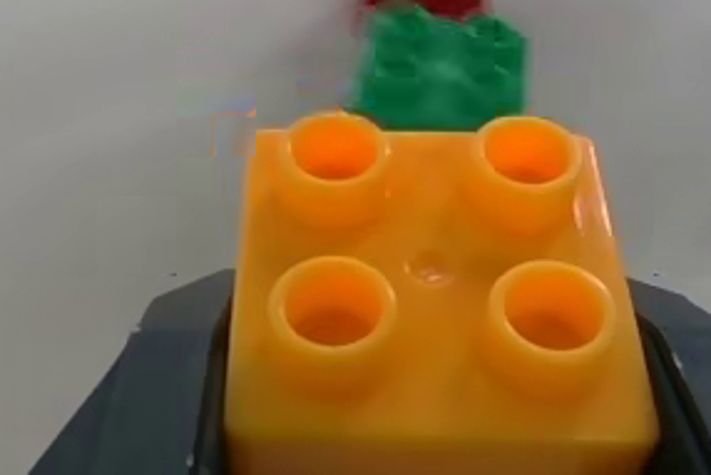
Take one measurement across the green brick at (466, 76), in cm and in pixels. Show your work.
Real size ≈ 3.5 cm
Edge pixels: (363, 60), (523, 85)
Apparent size = √((523 − 363)² + (85 − 60)²) = 162 px
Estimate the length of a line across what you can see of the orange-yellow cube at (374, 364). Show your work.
Real size ≈ 3.2 cm
Edge pixels: (230, 363), (642, 368)
Apparent size = √((642 − 230)² + (368 − 363)²) = 412 px
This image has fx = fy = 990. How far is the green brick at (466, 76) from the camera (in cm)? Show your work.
Distance from the camera = focal length × real size ÷ apparent size = 990 × 3.5 ÷ 162 = 21.4 cm
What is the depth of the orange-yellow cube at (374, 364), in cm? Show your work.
Distance from the camera = focal length × real size ÷ apparent size = 990 × 3.2 ÷ 412 = 7.7 cm
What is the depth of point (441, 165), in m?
0.088
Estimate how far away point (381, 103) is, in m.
0.205
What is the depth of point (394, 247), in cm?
8.2
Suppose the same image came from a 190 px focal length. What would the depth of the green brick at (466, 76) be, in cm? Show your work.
Distance from the camera = focal length × real size ÷ apparent size = 190 × 3.5 ÷ 162 = 4.1 cm
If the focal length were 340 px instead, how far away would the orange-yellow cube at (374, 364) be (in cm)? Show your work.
Distance from the camera = focal length × real size ÷ apparent size = 340 × 3.2 ÷ 412 = 2.6 cm
